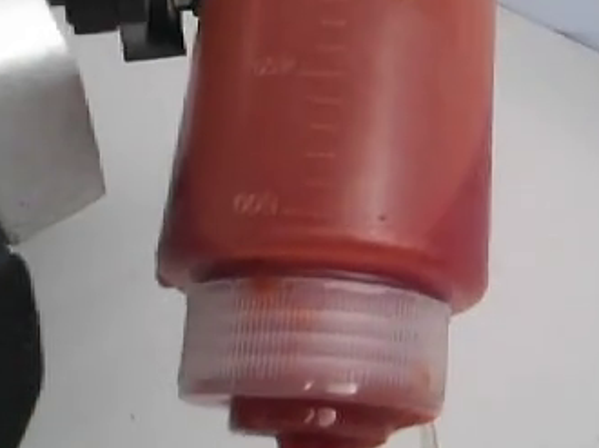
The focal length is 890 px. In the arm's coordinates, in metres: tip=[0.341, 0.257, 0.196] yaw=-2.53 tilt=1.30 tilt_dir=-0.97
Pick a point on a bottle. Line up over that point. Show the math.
Bottle: pixel (345, 62)
Where the gripper would land: (395, 434)
Gap right in the image ~ -0.010 m
Gap up in the image ~ 0.049 m
Image right, in the arm's axes = (cos(yaw), sin(yaw)) = (cos(-2.53), sin(-2.53)) = (-0.819, -0.574)
Image up, in the arm's axes = (-sin(yaw), cos(yaw)) = (0.574, -0.819)
Move = gap right * image right + gap up * image up = -0.010 * (-0.819, -0.574) + 0.049 * (0.574, -0.819) = (0.036, -0.034) m
New position = tip + move = (0.341, 0.257) + (0.036, -0.034) = (0.377, 0.223) m
Length of the move = sqrt(0.036**2 + (-0.034)**2) = 0.050 m
Lined up before the move (within 0.02 m)? 0.050 >= 0.02, so no
